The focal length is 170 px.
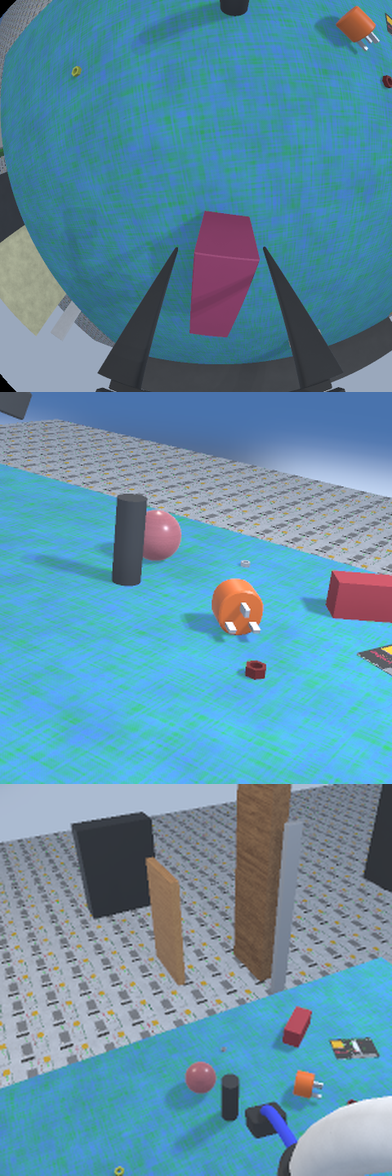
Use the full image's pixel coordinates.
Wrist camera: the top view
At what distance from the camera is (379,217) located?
0.16 metres

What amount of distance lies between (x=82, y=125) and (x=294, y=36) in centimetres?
27.0

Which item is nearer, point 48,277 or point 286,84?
point 286,84

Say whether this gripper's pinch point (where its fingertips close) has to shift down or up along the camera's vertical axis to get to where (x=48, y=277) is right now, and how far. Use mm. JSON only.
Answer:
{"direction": "down", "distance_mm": 558}

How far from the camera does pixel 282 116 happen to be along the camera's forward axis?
0.476 feet

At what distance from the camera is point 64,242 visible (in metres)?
0.27

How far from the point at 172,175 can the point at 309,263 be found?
0.728 ft

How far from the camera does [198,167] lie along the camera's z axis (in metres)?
0.18

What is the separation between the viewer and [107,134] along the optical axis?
0.595ft

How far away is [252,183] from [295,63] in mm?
141

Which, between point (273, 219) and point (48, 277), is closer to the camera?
point (273, 219)

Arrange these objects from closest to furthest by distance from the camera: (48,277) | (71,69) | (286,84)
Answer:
1. (286,84)
2. (71,69)
3. (48,277)

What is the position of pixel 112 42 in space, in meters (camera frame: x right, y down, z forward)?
(-0.110, -0.184, 0.139)

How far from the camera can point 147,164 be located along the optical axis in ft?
0.61

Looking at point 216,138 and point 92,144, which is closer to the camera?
point 216,138

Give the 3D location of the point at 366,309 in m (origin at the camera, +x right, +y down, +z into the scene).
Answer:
(0.451, 0.318, 0.234)

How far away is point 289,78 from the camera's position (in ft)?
0.42

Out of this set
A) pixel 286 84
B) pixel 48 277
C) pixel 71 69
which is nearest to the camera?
pixel 286 84

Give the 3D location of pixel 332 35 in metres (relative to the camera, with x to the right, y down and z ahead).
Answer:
(0.147, -0.188, 0.092)

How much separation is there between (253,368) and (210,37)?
80.4cm

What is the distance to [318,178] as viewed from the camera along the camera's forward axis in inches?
6.27

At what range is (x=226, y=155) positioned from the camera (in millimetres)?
170

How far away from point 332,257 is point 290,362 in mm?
509

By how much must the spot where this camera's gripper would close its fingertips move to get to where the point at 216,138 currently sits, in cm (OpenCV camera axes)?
(-0.2, -10.5, 1.6)

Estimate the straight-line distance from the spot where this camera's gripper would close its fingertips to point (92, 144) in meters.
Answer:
0.20

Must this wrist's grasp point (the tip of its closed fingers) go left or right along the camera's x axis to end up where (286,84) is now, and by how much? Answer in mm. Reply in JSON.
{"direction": "right", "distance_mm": 65}

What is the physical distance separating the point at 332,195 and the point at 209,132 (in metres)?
0.16
